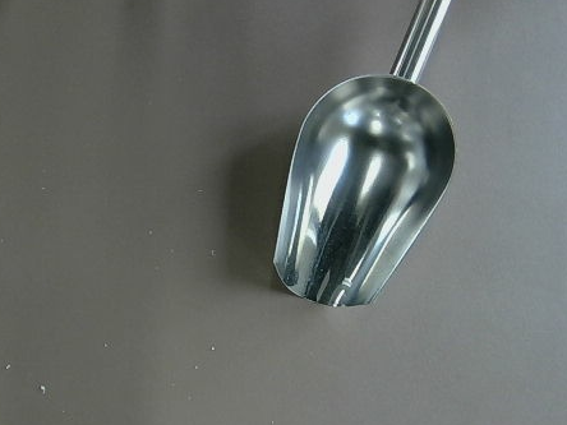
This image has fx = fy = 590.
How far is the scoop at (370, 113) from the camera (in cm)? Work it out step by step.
Actual size ≈ 8.6 cm
Edge pixels: (322, 97), (454, 141)
Size in the image = √((454 − 322)² + (141 − 97)²) = 139 px
Distance from the camera = focal length × actual size ÷ size in the image = 590 × 8.6 ÷ 139 = 36.5 cm
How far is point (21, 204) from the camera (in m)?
0.397
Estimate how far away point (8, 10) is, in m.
0.408
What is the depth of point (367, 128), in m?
0.387
